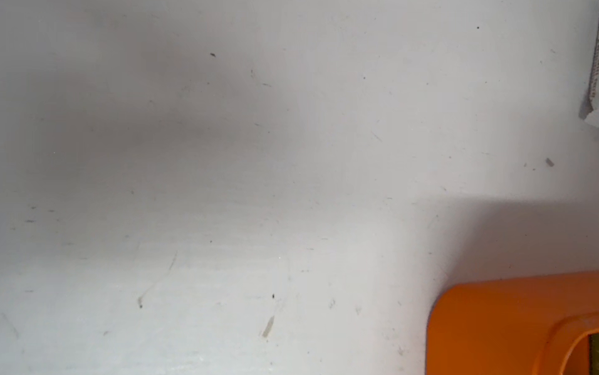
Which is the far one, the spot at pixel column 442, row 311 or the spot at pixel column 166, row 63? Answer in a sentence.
The more distant is the spot at pixel column 442, row 311.

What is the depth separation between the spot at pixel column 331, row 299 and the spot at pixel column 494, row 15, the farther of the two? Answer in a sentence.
That's about 40 mm.

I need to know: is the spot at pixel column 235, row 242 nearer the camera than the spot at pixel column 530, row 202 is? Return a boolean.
True

